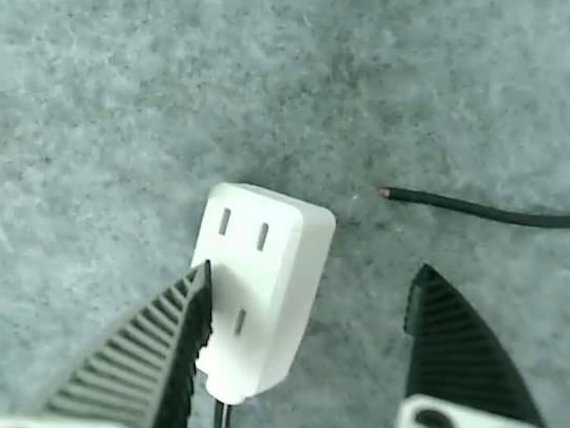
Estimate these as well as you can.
The range from the camera to the grey mat at (90, 72) is 13.0 cm.
The distance between the camera and pixel (298, 172) comes out to 13.8 cm.
From the lens, pixel (517, 130) is about 14.0 cm away.
Measured from the camera, pixel (351, 413) is 14.9 cm away.
The distance between the lens and pixel (352, 208) is 14.0 cm.
Between pixel (170, 378) and pixel (461, 111), the object deeper in the scene is pixel (461, 111).
The picture puts pixel (163, 159) at a depth of 13.4 cm.
